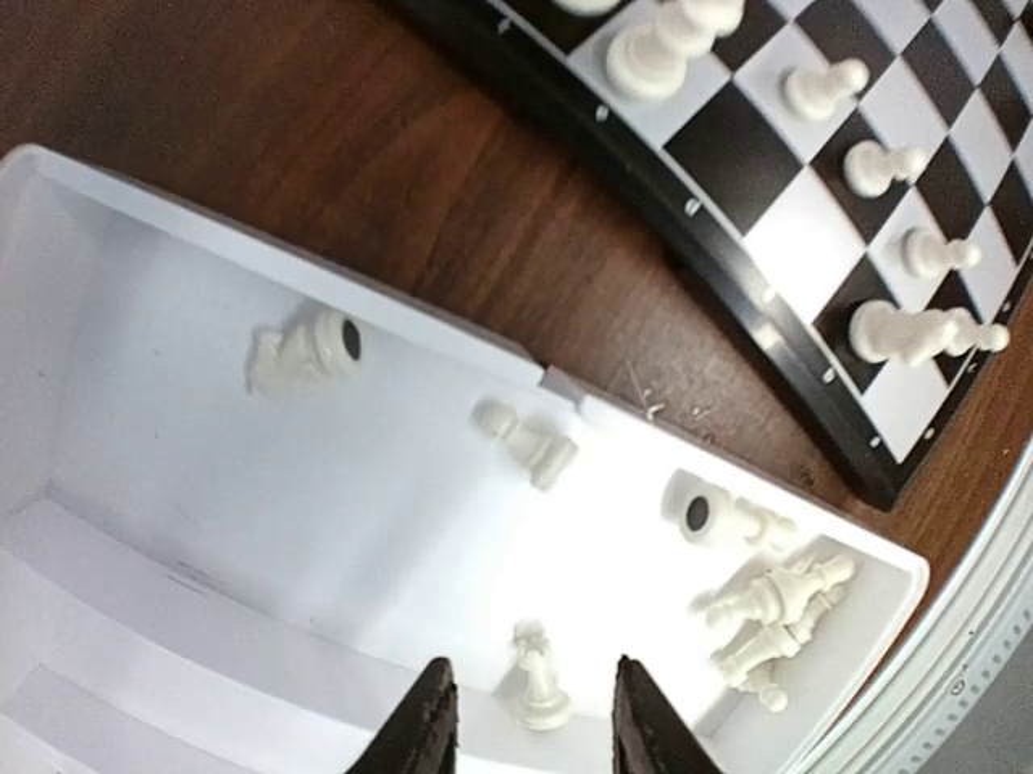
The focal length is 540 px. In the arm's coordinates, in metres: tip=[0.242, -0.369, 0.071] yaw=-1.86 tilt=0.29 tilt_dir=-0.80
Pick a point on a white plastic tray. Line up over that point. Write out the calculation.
White plastic tray: at (234, 571)
Spot straight below the gripper: (507, 555)
Gap right in the picture ≈ -0.081 m
Gap up in the picture ≈ -0.004 m
Picture right, in the arm's axes = (cos(yaw), sin(yaw)) = (cos(-1.86), sin(-1.86)) = (-0.285, -0.958)
Picture up, in the arm's axes = (-sin(yaw), cos(yaw)) = (0.958, -0.285)
Move = gap right · picture right + gap up · picture up = -0.081 · (-0.285, -0.958) + (-0.004) · (0.958, -0.285) = (0.019, 0.079) m
New position = tip + move = (0.242, -0.369) + (0.019, 0.079) = (0.261, -0.290) m
Length of the move = √(0.019² + 0.079²) = 0.081 m
Lined up already (within 0.02 m)? 0.081 ≥ 0.02, so no
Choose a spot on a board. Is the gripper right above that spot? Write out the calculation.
Board: at (736, 181)
Spot straight below the gripper: (507, 555)
Gap right in the picture ≈ 0.058 m
Gap up in the picture ≈ 0.103 m
Picture right, in the arm's axes = (cos(yaw), sin(yaw)) = (cos(-1.86), sin(-1.86)) = (-0.285, -0.958)
Picture up, in the arm's axes = (-sin(yaw), cos(yaw)) = (0.958, -0.285)
Move = gap right · picture right + gap up · picture up = 0.058 · (-0.285, -0.958) + 0.103 · (0.958, -0.285) = (0.082, -0.085) m
New position = tip + move = (0.242, -0.369) + (0.082, -0.085) = (0.324, -0.454) m
Length of the move = √(0.082² + (-0.085)²) = 0.118 m
Lined up (within 0.02 m)? 0.118 ≥ 0.02, so no
